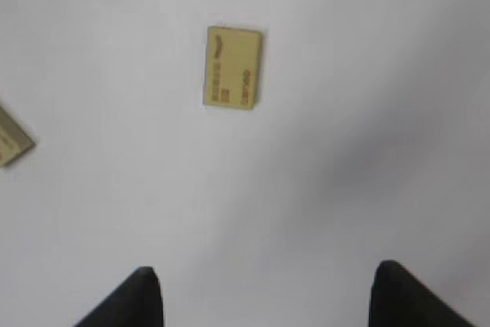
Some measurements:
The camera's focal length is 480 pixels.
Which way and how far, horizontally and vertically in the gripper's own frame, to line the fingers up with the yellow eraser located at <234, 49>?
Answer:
1.1cm to the left / 4.7cm up
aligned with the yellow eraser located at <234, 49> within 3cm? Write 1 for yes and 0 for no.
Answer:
0
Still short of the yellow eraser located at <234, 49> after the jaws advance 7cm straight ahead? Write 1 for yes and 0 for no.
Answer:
1
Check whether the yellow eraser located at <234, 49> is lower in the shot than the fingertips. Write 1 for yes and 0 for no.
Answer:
0
